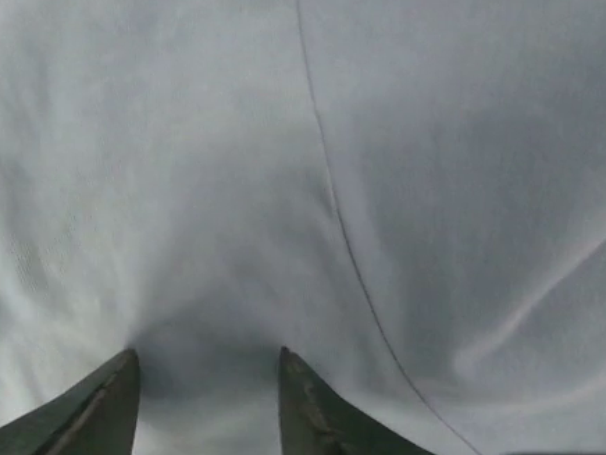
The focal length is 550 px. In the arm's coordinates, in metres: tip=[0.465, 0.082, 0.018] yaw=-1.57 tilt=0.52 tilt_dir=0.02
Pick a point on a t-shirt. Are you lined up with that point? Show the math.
T-shirt: at (118, 146)
Spot straight below the gripper: (207, 361)
Gap right in the picture ≈ -0.020 m
Gap up in the picture ≈ 0.057 m
Picture right, in the arm's axes = (cos(yaw), sin(yaw)) = (cos(-1.57), sin(-1.57)) = (0.001, -1.000)
Picture up, in the arm's axes = (-sin(yaw), cos(yaw)) = (1.000, 0.001)
Move = gap right × picture right + gap up × picture up = -0.020 × (0.001, -1.000) + 0.057 × (1.000, 0.001) = (0.057, 0.020) m
New position = tip + move = (0.465, 0.082) + (0.057, 0.020) = (0.522, 0.102) m
Length of the move = √(0.057² + 0.020²) = 0.060 m
Lined up (within 0.02 m)? 0.060 ≥ 0.02, so no
